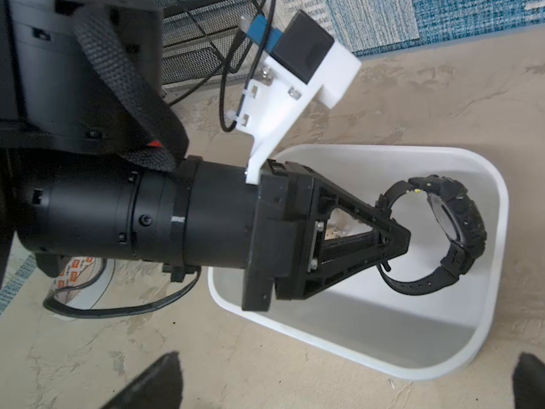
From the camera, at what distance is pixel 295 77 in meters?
0.184

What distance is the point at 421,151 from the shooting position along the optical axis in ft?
0.870

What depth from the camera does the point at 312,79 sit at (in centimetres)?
18.4

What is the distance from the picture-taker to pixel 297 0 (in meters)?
0.523

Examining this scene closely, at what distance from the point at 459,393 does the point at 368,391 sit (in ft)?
0.226

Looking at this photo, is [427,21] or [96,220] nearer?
[96,220]

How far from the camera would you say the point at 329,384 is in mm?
283

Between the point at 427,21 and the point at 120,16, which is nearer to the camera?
the point at 120,16

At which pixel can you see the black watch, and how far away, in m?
[456,222], 0.201 m

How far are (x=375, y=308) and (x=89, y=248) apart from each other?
0.700ft

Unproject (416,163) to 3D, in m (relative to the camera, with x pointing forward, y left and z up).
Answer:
(0.278, -0.128, 0.034)

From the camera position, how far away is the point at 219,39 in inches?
25.35

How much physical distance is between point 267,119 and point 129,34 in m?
0.073

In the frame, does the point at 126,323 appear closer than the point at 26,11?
No

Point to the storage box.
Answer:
(494,254)

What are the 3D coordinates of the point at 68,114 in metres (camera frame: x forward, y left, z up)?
(0.148, 0.075, 0.033)

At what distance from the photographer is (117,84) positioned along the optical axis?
0.144m

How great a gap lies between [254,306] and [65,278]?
0.486 meters

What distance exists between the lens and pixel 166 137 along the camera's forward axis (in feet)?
0.532
